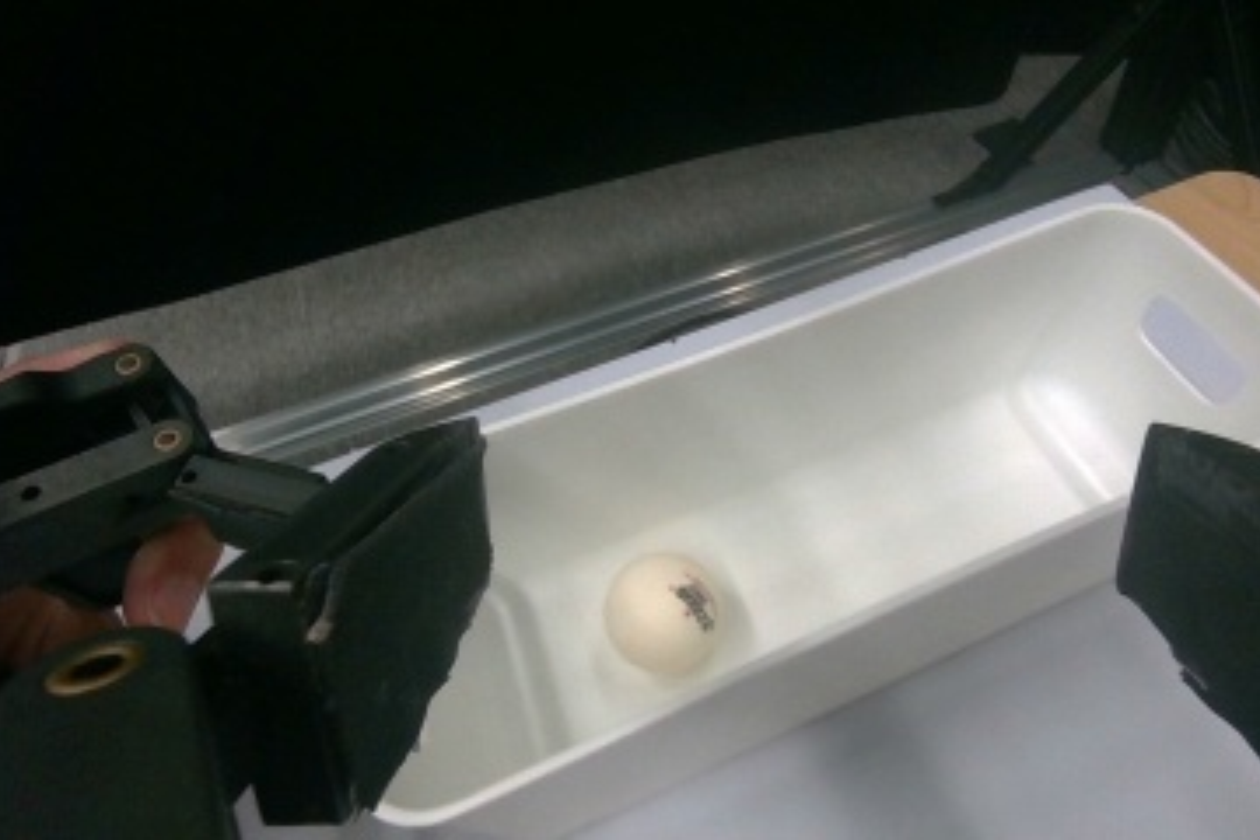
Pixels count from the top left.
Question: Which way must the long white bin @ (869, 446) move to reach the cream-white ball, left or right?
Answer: Left.

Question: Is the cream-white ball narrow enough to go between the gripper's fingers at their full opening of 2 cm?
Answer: Nope.

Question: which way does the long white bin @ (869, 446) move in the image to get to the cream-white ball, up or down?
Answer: Down.

